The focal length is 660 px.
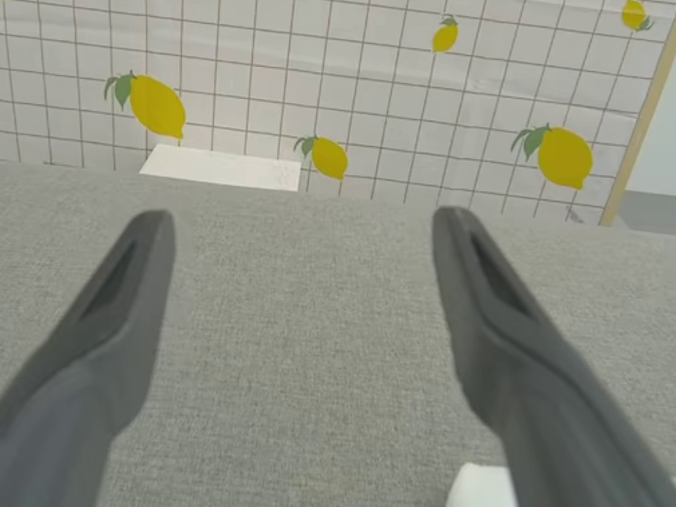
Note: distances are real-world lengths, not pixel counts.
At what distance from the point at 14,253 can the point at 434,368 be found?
22.2 centimetres

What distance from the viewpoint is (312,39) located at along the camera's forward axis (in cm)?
82.8

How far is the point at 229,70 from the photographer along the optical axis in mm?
850

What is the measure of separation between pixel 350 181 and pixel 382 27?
22.1 cm

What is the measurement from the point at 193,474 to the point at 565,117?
2.544 feet

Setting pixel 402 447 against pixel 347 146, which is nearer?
pixel 402 447

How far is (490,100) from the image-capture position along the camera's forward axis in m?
0.874

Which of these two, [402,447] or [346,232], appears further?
[346,232]

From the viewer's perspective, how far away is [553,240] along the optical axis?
42.3cm

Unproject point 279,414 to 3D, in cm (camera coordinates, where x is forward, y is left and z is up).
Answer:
(27.3, 2.4, -6.4)

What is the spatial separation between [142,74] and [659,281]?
0.684 metres

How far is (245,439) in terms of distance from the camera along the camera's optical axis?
0.259 m

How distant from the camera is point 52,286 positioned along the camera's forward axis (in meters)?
0.318

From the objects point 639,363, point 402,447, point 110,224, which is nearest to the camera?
point 402,447

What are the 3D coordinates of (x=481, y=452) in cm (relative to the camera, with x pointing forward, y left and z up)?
(27.2, -5.5, -7.6)

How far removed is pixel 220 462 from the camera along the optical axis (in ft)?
0.819

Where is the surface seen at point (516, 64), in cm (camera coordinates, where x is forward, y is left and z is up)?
(84.6, -22.5, 24.2)

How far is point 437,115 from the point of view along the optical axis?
885 mm

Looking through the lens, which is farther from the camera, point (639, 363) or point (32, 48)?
point (32, 48)

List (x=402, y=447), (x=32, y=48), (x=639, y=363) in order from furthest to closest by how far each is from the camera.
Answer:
1. (x=32, y=48)
2. (x=639, y=363)
3. (x=402, y=447)

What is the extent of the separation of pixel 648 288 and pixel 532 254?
0.064 m

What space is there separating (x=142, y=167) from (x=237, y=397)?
0.641 meters

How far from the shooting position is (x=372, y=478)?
255 mm
